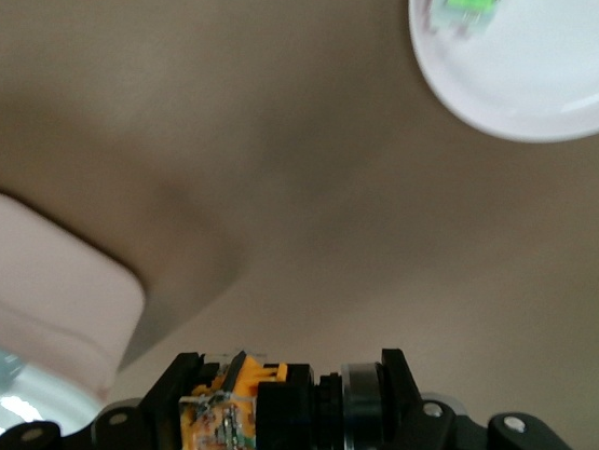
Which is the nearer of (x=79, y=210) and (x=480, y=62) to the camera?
(x=480, y=62)

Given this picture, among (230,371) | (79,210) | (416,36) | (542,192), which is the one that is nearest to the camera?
(230,371)

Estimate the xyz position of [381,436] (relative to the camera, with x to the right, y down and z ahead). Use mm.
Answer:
(25, 63, 125)

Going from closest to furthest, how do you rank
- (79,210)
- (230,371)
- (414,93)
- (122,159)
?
(230,371) < (414,93) < (122,159) < (79,210)

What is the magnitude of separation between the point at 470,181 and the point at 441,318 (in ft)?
0.539

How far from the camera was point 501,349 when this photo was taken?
1.443 feet

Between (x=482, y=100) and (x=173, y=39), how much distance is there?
8.30 inches

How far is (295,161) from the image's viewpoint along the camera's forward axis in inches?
12.88

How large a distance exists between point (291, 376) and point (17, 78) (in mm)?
314

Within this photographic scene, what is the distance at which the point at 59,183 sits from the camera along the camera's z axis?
371 millimetres

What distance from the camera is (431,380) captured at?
19.13 inches

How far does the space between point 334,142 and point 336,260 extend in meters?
0.121

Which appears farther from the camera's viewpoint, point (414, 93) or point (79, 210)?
point (79, 210)

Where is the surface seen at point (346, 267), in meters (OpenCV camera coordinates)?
(0.045, 0.039, 0.392)

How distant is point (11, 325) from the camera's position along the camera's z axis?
1.009 feet

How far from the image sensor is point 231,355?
0.151 metres

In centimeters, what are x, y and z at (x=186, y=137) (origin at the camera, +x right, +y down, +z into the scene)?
(-8.8, -6.8, 32.6)

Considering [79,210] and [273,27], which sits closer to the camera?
[273,27]

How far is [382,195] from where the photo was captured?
33.7 cm

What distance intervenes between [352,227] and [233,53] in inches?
6.65

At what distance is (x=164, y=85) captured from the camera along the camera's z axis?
0.989 ft

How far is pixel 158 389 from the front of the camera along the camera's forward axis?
0.130 m

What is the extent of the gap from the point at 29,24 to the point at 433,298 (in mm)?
395
